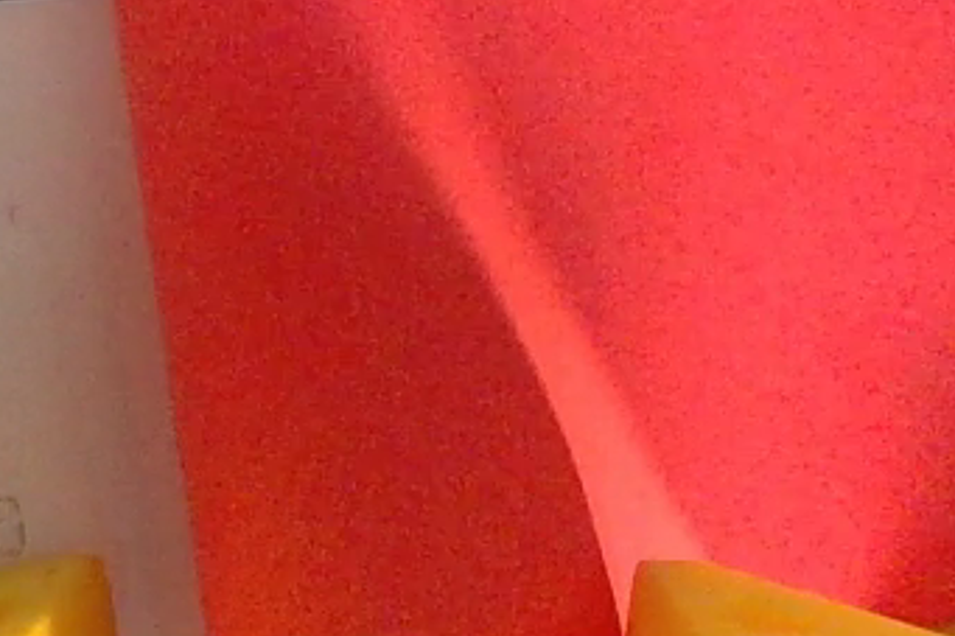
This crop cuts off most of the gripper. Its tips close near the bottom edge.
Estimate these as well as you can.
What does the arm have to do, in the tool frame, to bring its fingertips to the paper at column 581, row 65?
right by 2.1 cm, up by 3.6 cm, forward by 3.6 cm
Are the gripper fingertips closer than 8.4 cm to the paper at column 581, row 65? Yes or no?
yes
